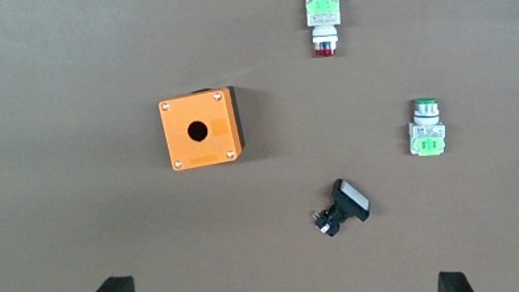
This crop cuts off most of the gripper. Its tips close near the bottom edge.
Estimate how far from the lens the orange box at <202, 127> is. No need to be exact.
555 millimeters

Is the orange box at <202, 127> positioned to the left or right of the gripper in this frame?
Left

